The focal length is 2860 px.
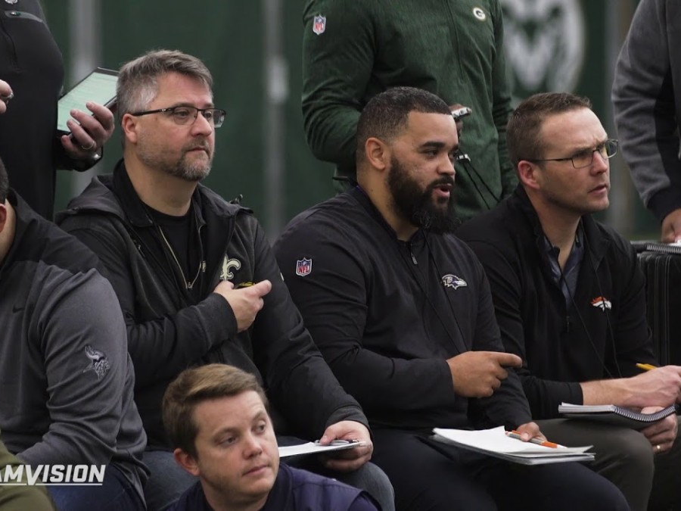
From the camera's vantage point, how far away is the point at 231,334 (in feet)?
26.9

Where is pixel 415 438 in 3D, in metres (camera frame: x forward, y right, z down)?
(8.78, 0.23, 0.56)

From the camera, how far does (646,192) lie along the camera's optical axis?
38.5 feet

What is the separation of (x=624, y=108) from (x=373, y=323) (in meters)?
3.21

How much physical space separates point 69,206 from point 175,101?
45 centimetres

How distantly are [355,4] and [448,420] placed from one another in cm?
188

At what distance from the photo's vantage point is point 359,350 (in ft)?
29.2

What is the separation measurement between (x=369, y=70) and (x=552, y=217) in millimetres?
860

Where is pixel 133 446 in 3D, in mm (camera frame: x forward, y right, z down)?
(7452, -539, 497)

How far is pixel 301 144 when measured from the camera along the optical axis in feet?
72.0

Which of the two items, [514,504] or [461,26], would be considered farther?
[461,26]

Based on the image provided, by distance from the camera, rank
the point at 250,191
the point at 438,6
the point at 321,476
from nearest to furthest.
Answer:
the point at 321,476 → the point at 438,6 → the point at 250,191

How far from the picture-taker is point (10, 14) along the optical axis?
832 cm

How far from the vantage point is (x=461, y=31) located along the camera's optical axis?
10685mm

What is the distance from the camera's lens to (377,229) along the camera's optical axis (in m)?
9.45

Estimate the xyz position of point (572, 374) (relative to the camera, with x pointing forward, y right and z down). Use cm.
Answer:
(1014, 82, 42)

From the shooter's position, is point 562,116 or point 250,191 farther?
point 250,191

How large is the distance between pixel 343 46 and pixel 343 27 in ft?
0.23

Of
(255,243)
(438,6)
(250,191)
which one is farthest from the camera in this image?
(250,191)

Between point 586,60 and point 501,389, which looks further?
point 586,60

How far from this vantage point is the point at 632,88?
12.0m

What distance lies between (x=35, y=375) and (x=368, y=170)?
2704 millimetres

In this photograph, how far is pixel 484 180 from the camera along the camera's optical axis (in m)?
10.8
